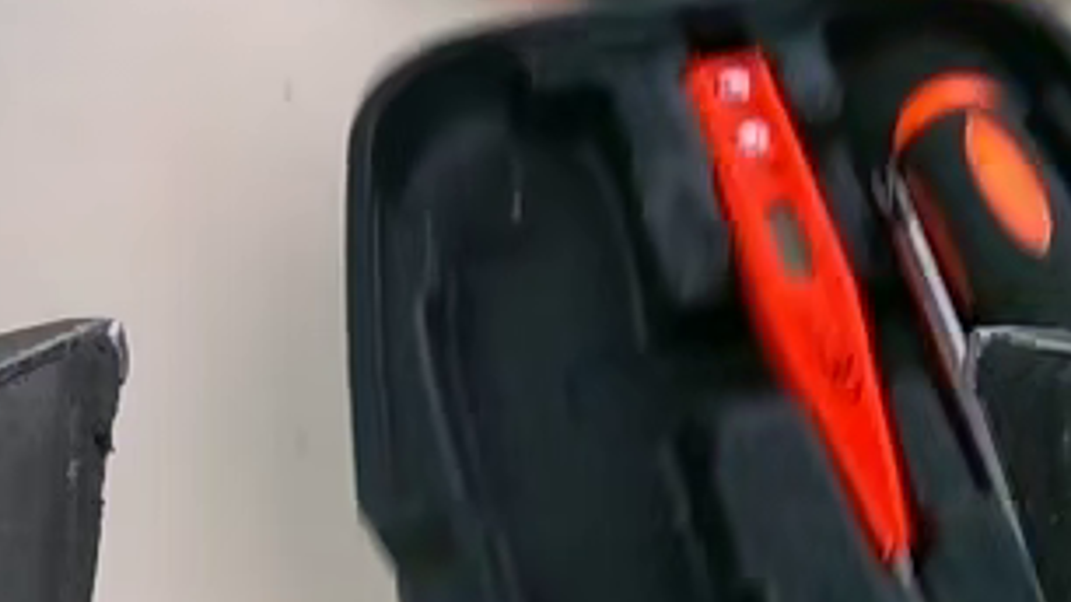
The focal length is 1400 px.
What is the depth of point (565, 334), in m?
0.25
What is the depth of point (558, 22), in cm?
27.0
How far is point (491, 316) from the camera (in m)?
0.25
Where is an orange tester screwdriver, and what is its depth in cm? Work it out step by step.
Position in the image: (806, 306)
Edges: (757, 332), (860, 298)
Span in the image = sqrt((860 - 757)^2 + (332 - 298)^2) = 108 px
Physical span ≈ 1.8 cm
Depth = focal length * physical span / span in the image = 1400 * 1.8 / 108 = 23.3 cm
